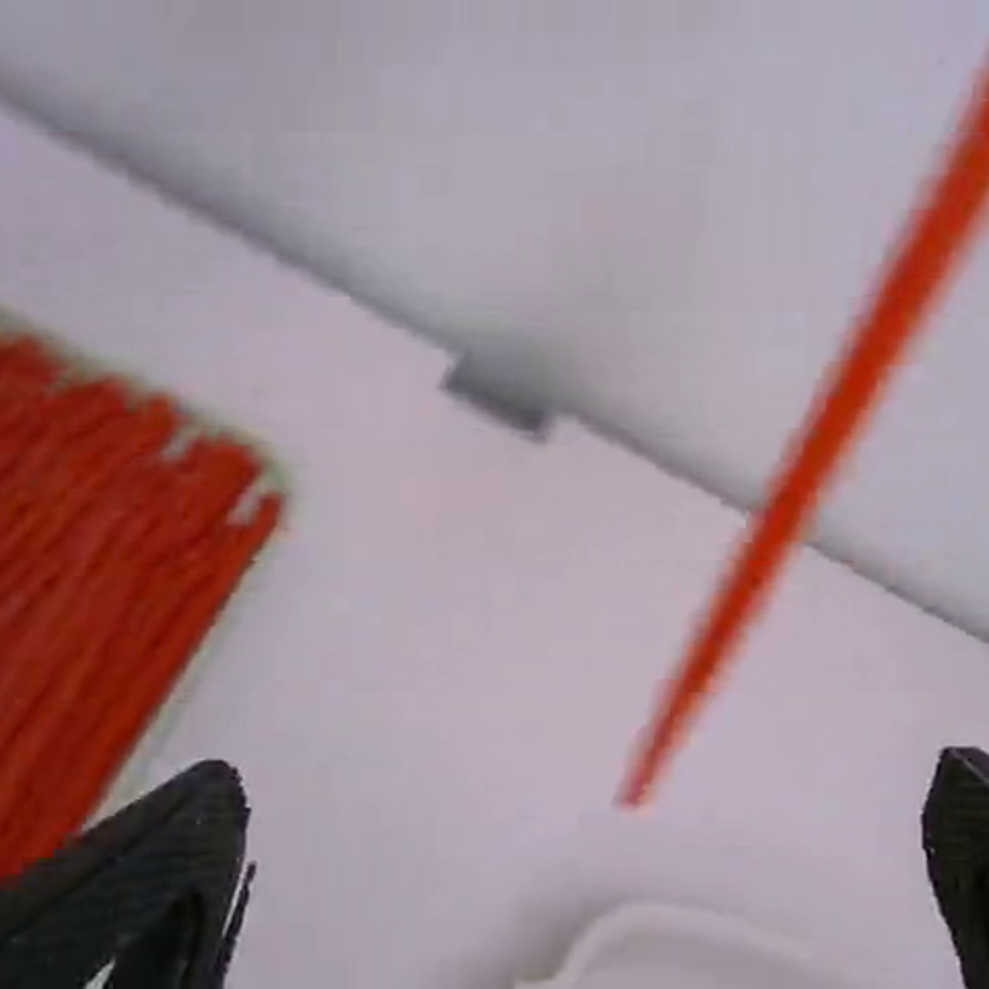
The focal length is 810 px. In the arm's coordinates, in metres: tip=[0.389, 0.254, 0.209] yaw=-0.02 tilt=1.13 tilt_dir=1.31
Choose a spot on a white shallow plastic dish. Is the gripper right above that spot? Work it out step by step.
White shallow plastic dish: pixel (648, 946)
Spot straight below the gripper: (269, 982)
Error right in the image: about 0.136 m
Error up in the image: about 0.016 m
Image right, in the arm's axes = (cos(yaw), sin(yaw)) = (cos(-0.02), sin(-0.02)) = (1.000, -0.020)
Image up, in the arm's axes = (-sin(yaw), cos(yaw)) = (0.020, 1.000)
Move = error right * image right + error up * image up = 0.136 * (1.000, -0.020) + 0.016 * (0.020, 1.000) = (0.136, 0.013) m
Goal = tip + move = (0.389, 0.254) + (0.136, 0.013) = (0.525, 0.267) m
Distance to move = sqrt(0.136^2 + 0.013^2) = 0.137 m
Lined up (within 0.02 m)? 0.137 >= 0.02, so no
